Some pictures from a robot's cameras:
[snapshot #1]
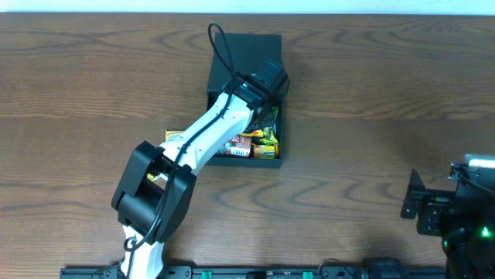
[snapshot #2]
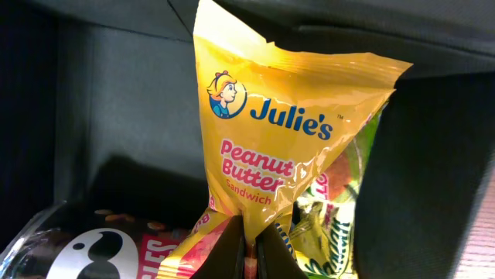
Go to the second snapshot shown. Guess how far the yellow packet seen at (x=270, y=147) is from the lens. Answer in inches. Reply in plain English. The scene depth at the yellow packet seen at (x=270, y=147) is 3in.
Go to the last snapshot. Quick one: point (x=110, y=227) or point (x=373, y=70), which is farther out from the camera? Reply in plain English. Between point (x=373, y=70) and point (x=110, y=227), the object deeper in the scene is point (x=110, y=227).
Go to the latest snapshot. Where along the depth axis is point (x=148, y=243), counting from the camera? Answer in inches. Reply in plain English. The camera is separated from point (x=148, y=243) by 5in.
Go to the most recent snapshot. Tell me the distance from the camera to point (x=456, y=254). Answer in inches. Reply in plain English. Relative to the camera, point (x=456, y=254) sits at a depth of 3in.
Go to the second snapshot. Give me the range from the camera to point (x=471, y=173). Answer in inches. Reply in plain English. The distance from the camera to point (x=471, y=173) is 3in.
